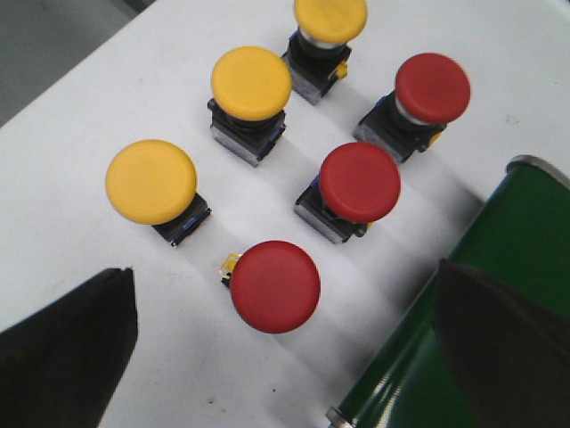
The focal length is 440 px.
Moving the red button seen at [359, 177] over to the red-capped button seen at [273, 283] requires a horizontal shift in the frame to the left.
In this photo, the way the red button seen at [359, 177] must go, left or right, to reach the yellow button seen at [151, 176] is left.
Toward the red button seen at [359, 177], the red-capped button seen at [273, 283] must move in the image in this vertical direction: up.
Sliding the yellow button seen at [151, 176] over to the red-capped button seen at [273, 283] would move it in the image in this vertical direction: down.
